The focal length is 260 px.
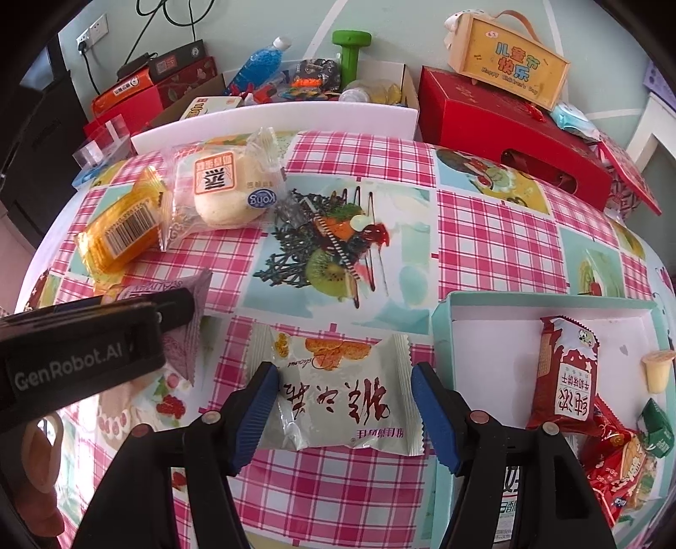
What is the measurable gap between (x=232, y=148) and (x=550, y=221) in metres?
0.267

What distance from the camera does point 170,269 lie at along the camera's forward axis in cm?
16.6

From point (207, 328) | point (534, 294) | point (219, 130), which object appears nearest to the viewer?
point (534, 294)

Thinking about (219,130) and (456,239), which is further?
(219,130)

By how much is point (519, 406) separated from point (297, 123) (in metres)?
0.323

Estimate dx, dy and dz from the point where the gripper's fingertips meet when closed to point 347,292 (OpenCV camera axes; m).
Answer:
(0.002, -0.040, 0.030)

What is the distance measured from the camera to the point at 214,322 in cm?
14.9

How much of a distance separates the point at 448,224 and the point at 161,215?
0.694ft

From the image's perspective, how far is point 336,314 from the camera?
15.3cm

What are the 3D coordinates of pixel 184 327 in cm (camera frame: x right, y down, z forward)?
(-8.0, 1.5, 11.3)

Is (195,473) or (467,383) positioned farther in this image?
(467,383)

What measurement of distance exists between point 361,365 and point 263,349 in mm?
46

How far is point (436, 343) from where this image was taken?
13.8cm

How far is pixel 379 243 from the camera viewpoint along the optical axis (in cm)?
17.3

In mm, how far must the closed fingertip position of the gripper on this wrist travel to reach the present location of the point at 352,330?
27

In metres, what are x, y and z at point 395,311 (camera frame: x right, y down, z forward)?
(0.032, 0.008, 0.155)

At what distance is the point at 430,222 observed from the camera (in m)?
0.177

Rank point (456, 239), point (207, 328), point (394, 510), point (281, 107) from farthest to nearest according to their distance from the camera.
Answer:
point (281, 107), point (456, 239), point (207, 328), point (394, 510)

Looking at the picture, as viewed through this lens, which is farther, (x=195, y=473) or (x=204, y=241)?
(x=204, y=241)

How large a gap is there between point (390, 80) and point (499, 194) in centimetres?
39.8

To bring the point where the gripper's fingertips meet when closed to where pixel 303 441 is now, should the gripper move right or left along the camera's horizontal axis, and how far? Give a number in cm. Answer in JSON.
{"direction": "left", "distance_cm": 1.9}

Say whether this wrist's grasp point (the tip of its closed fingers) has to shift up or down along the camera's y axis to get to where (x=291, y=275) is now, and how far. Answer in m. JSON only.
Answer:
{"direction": "up", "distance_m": 0.051}

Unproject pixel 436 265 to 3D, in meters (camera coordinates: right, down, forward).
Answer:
(0.063, -0.022, 0.167)

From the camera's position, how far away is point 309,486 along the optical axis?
10.8 centimetres

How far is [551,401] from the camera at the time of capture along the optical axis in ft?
0.346

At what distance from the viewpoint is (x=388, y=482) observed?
0.360ft

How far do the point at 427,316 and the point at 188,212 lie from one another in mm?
169
